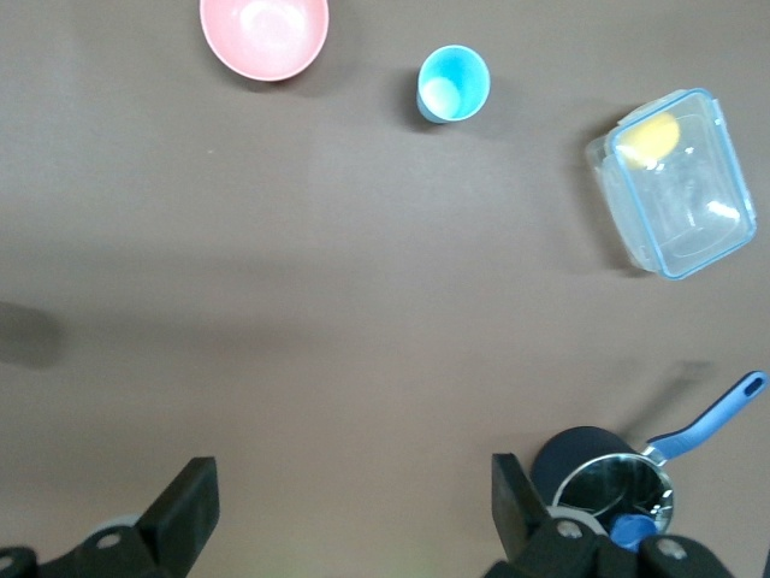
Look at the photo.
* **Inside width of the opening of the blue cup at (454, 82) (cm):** 6.8 centimeters
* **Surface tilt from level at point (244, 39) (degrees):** 21 degrees
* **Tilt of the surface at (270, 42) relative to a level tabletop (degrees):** 1 degree
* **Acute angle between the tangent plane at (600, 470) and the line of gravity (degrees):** 82 degrees
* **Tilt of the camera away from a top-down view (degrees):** 11 degrees
